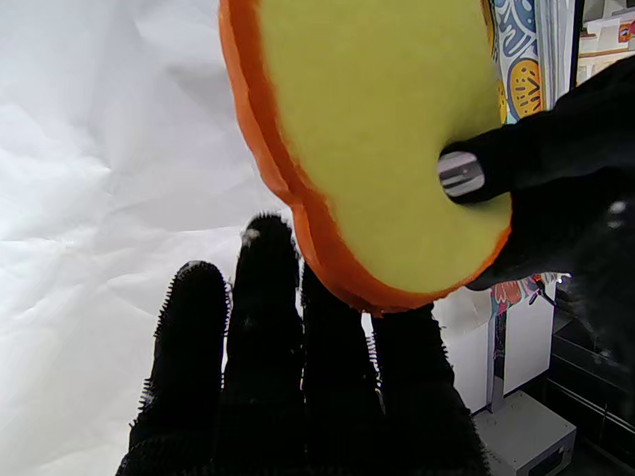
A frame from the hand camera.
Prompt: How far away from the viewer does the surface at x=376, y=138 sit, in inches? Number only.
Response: 4.2

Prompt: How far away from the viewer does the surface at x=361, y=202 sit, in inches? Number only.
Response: 4.0

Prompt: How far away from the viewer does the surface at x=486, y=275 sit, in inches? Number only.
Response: 5.9

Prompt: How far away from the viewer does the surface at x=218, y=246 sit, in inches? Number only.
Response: 30.4

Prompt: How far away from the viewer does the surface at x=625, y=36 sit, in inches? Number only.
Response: 83.2

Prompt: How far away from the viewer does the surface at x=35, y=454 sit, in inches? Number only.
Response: 27.0

